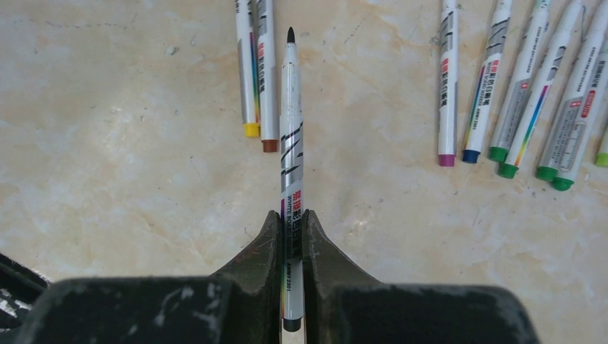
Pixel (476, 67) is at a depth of 204 mm.
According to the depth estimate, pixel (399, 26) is 201 mm from the camera.
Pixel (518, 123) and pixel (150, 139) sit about 237 mm from each other.
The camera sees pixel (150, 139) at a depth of 195 mm.
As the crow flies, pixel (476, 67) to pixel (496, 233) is 112 mm.
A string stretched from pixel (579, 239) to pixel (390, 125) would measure 153 mm.
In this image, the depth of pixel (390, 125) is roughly 202 mm.
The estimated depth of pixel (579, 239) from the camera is 209 mm.
